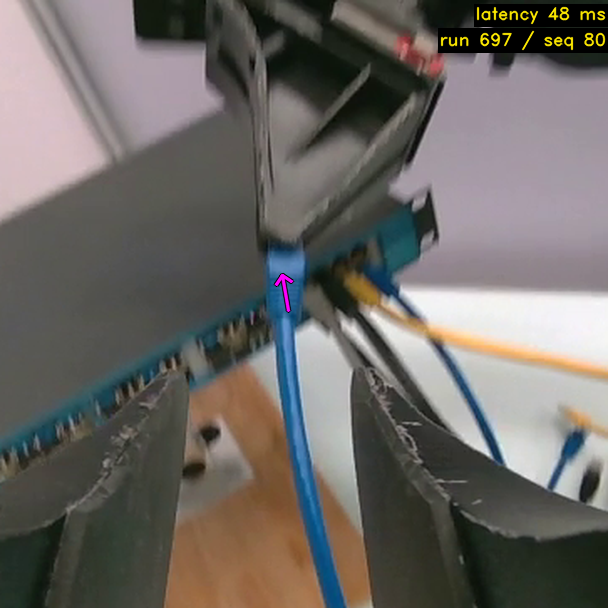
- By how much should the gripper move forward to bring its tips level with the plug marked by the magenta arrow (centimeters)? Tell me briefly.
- I'd say 6.8 cm.
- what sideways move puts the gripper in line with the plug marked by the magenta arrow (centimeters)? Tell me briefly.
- For the plug marked by the magenta arrow: 0.4 cm right.
